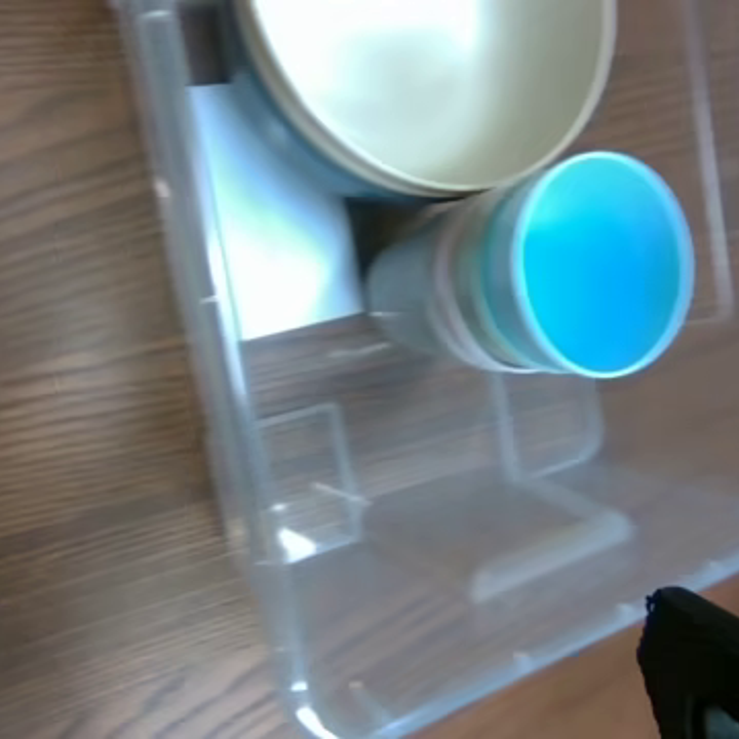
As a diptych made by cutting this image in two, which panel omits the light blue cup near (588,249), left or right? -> left
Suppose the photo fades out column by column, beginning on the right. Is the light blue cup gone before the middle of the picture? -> yes
